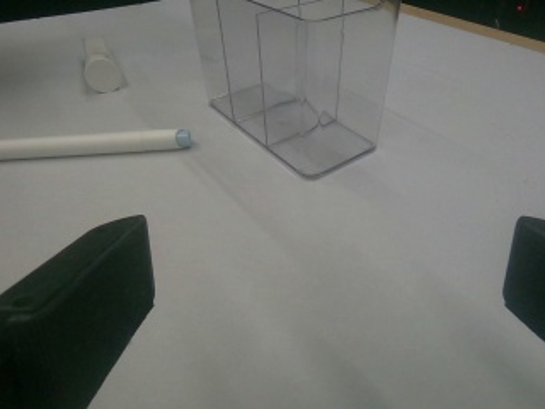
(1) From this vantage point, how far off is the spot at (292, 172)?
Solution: 8.7 inches
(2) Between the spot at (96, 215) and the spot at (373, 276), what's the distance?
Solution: 5.7 inches
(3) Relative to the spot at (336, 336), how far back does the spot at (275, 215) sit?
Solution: 2.0 inches
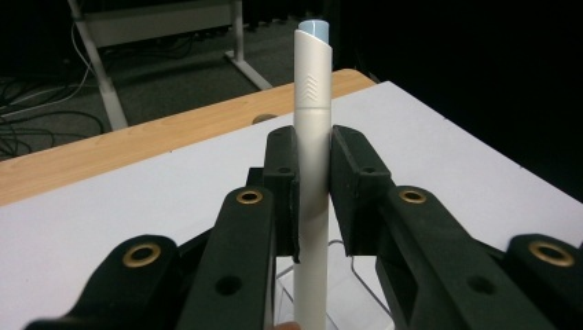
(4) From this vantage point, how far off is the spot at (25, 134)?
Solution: 52.7 inches
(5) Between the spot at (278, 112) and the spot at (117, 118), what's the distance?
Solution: 48.6 inches
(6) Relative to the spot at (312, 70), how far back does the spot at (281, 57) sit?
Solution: 76.5 inches
